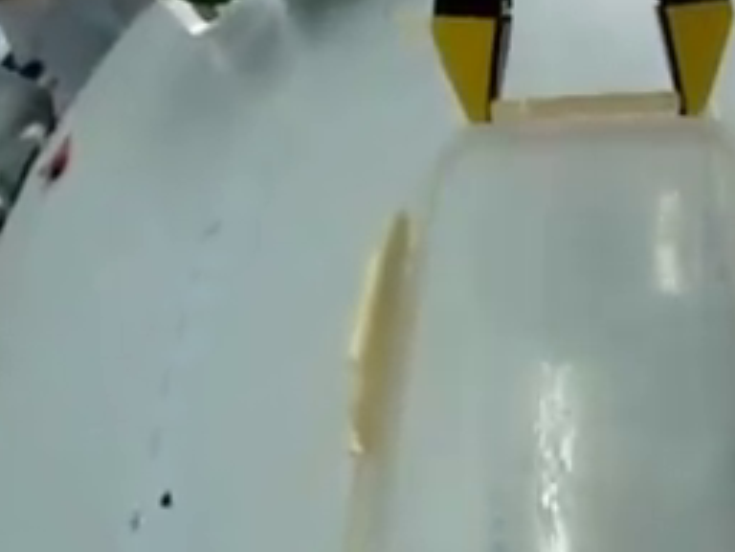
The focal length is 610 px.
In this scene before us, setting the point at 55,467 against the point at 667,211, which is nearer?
the point at 667,211

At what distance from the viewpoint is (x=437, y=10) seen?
0.611 ft

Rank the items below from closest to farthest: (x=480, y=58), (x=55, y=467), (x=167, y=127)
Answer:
(x=480, y=58) → (x=55, y=467) → (x=167, y=127)

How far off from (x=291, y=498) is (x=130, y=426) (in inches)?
6.70

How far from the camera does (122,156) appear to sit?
695 millimetres

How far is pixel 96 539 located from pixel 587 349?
36.0 centimetres

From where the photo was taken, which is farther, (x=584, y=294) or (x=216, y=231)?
(x=216, y=231)

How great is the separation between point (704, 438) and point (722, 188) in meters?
0.099

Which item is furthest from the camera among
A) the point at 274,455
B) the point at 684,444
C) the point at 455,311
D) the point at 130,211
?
the point at 130,211

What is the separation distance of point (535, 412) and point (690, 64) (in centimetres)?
12.5

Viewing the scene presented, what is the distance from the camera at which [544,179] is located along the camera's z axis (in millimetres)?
230

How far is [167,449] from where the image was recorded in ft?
1.225

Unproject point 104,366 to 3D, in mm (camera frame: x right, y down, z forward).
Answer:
(-220, 57, 468)

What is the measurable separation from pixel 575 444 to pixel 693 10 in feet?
0.474

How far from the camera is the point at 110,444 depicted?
414 millimetres

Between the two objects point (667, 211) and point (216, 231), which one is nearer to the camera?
point (667, 211)

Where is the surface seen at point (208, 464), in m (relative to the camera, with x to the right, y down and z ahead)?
(-0.100, 0.104, 0.347)

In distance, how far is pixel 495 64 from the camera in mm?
190

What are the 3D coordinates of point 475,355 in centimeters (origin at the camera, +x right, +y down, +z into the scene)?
(3.8, 2.8, 21.0)

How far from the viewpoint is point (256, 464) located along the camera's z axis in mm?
327

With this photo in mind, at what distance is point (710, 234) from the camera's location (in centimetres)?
19.4

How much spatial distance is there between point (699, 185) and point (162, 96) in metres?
0.694

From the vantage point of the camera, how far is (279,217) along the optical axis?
1.435 feet
